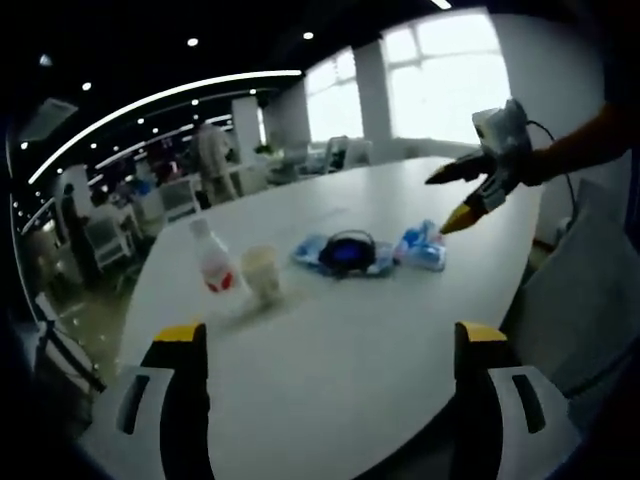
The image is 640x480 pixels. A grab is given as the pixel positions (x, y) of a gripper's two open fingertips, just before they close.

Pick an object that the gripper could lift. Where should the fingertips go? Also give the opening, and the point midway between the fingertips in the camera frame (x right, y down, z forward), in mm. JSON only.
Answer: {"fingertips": [[240, 279], [284, 265]], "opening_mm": 81, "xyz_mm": [-111, 60, 342]}

